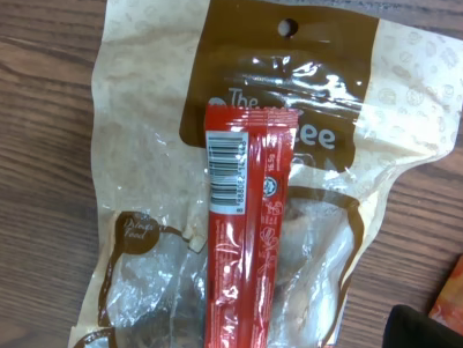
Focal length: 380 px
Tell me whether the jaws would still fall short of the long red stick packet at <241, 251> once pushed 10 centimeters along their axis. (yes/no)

no

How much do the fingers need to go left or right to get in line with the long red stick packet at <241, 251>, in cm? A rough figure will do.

right by 3 centimeters

